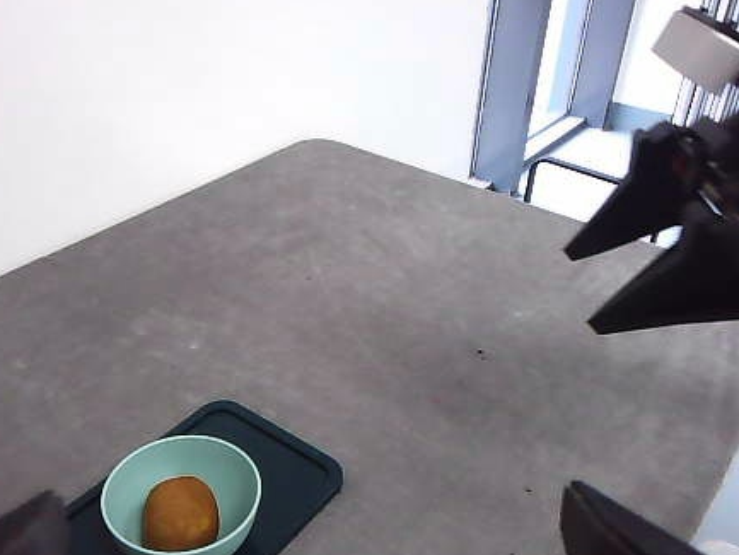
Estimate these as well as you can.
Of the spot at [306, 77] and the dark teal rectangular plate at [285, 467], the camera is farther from the spot at [306, 77].
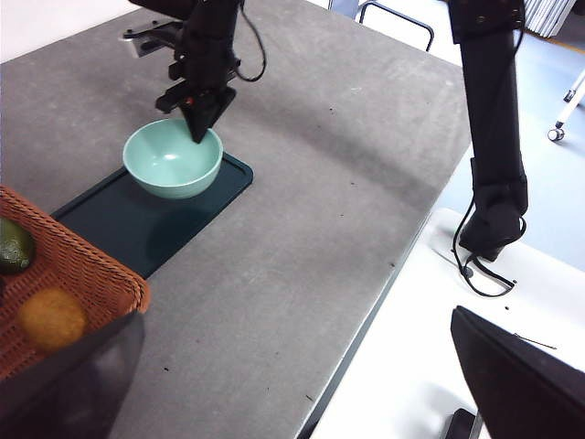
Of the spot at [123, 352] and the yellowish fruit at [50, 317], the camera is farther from the yellowish fruit at [50, 317].
